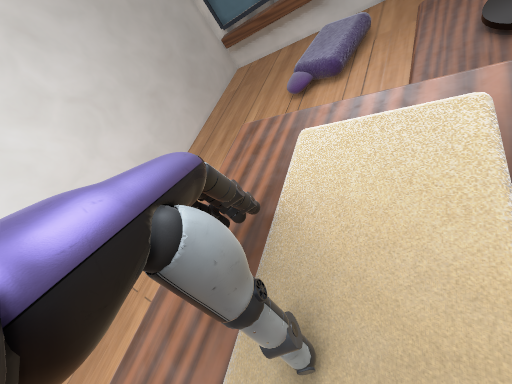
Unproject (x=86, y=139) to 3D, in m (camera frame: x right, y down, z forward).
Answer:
(-1.527, -0.473, 1.976)

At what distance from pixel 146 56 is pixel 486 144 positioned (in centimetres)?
291.8

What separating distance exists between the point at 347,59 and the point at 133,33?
83.87 inches

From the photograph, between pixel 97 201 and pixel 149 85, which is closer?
pixel 97 201

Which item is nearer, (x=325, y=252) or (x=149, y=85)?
(x=325, y=252)

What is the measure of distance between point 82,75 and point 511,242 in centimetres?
270.3

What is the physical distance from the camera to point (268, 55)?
301.8 cm

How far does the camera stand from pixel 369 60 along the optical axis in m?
1.775

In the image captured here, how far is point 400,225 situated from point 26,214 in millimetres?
286

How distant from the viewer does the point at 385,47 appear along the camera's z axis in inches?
69.02

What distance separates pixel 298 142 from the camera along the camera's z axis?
398 millimetres

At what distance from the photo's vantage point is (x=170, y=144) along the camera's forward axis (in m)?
2.593

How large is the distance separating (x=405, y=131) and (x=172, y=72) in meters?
2.907

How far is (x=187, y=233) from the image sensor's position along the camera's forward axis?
0.123 meters

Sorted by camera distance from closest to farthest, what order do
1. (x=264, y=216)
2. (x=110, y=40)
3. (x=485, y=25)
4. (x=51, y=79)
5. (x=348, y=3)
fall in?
(x=264, y=216) → (x=485, y=25) → (x=51, y=79) → (x=110, y=40) → (x=348, y=3)

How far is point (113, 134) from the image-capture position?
2.138 metres

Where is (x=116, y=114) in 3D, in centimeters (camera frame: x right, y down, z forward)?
(-137.0, -76.1, 215.3)

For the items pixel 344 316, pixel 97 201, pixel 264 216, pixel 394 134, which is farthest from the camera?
pixel 264 216

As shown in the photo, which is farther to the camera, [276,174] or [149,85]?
[149,85]

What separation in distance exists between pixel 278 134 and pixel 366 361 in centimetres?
42.1

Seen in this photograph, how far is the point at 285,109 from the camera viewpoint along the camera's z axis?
206.4 cm

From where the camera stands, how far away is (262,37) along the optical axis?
286.3 centimetres

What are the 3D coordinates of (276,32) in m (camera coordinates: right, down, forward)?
(0.257, -1.999, 2.748)
